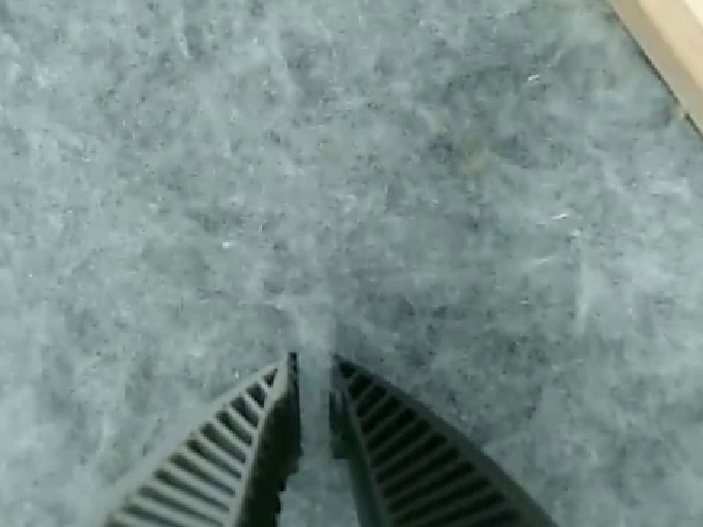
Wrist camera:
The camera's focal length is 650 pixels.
Query: So how far away from us is point (9, 285) in this picture?
Result: Maybe 16.2 cm.
Query: Calculate the distance from point (9, 285) to point (523, 517).
Result: It comes to 13.4 cm.
Query: Which of the two, point (558, 229) or point (523, 517), is further from the camera?
Result: Point (558, 229) is further away.
Query: How far back from the lens is point (136, 77)?
Result: I'd say 17.3 cm.
